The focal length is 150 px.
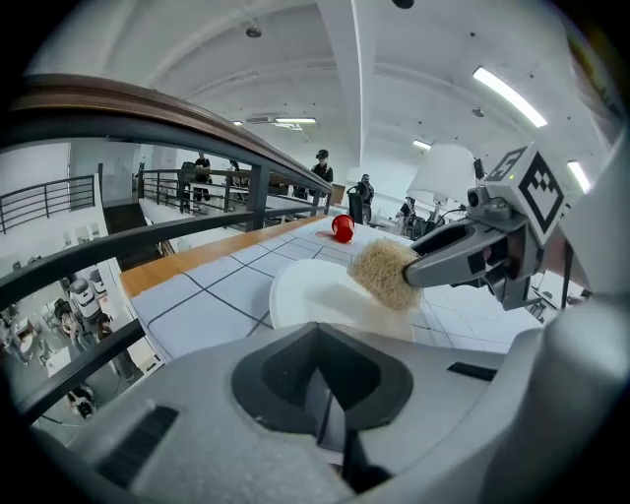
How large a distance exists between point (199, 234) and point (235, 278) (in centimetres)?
274.2

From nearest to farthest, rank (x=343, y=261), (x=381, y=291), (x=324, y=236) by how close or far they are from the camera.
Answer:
(x=381, y=291) < (x=343, y=261) < (x=324, y=236)

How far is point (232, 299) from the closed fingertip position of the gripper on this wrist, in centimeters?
9.4

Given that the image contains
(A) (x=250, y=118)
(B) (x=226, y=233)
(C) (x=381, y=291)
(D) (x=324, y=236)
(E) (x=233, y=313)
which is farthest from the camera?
(A) (x=250, y=118)

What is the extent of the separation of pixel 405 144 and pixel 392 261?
5378mm

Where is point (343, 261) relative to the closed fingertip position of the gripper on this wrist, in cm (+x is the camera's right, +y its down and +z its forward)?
(4.5, -3.2, 18.8)

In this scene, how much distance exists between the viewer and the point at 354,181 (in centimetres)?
456.8

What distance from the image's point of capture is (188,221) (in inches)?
10.17

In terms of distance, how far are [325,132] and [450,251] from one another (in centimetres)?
558.6

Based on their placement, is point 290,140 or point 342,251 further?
point 290,140

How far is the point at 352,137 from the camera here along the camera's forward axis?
2361 mm

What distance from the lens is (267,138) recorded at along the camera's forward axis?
4.492m

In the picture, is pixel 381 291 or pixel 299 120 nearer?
pixel 381 291

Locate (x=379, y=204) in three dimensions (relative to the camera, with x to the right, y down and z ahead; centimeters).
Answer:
(212.1, -157.8, 470.1)

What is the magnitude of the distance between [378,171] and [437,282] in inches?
206.73

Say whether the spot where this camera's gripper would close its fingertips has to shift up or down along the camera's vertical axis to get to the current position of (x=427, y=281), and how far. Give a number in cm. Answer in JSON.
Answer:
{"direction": "up", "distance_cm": 2.6}

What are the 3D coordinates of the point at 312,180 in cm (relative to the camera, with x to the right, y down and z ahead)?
(-2.5, -43.4, 87.0)

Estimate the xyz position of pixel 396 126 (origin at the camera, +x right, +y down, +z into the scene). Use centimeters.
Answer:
(208.0, -326.2, 295.2)

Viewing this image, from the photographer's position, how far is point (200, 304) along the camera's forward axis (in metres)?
0.112

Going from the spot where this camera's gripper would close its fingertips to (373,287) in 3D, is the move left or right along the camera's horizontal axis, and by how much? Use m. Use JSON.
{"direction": "right", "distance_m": 0.051}

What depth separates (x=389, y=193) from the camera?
4.454 meters

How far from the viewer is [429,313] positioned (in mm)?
180

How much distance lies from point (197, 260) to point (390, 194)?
210.50 inches

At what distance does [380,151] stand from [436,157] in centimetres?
497.6

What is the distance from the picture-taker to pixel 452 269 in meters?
0.101

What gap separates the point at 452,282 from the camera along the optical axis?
103 mm

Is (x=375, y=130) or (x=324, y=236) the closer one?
(x=324, y=236)
